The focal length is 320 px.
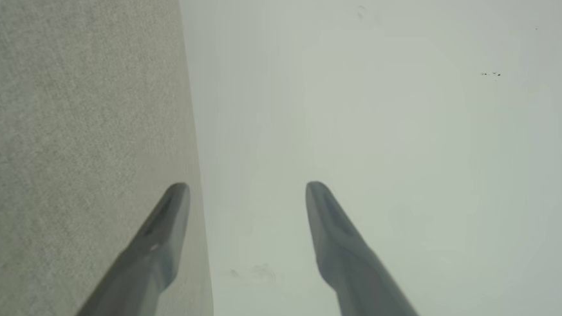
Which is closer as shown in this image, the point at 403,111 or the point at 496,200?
the point at 403,111

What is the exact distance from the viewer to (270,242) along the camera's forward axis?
0.878 metres

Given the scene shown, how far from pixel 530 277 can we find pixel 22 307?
1147 millimetres

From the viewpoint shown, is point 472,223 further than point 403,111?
Yes

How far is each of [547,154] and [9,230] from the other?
0.870 meters

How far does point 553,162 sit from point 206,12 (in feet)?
2.526

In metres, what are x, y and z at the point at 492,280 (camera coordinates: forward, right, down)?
(0.901, 0.599, 0.347)

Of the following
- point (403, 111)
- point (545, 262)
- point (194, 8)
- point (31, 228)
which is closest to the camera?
point (31, 228)

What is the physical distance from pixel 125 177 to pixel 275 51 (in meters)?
0.443

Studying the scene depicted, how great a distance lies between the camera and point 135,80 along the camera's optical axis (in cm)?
23.1

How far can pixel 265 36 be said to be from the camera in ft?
1.902

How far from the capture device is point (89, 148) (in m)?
0.177

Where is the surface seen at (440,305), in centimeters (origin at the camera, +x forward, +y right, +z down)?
(94.1, 47.5, 43.9)

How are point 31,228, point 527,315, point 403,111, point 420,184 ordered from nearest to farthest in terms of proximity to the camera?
point 31,228 < point 403,111 < point 420,184 < point 527,315

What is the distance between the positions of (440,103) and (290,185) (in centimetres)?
36.1

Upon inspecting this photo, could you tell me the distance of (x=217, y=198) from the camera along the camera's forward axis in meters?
0.800

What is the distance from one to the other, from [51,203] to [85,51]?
0.086m

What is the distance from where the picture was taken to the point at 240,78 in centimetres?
62.4

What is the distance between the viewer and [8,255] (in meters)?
0.126

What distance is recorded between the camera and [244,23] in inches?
22.37

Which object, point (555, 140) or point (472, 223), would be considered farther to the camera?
point (472, 223)

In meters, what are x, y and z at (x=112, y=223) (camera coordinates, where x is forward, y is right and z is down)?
(0.205, -0.114, 0.045)

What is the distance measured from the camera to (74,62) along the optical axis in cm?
16.2
